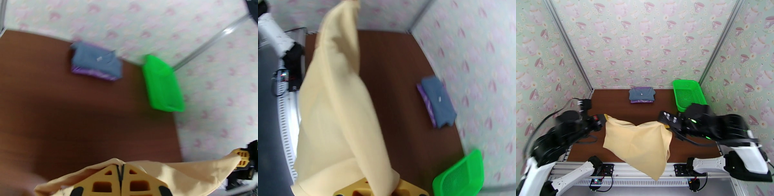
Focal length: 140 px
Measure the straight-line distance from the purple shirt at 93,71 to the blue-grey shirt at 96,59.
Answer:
2.3 in
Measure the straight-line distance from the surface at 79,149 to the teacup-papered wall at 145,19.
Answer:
25.6 in
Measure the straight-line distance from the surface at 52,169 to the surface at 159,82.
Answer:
32.7 in
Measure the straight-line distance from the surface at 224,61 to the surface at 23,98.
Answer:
41.8 in
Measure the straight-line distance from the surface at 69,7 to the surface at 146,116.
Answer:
25.9 in
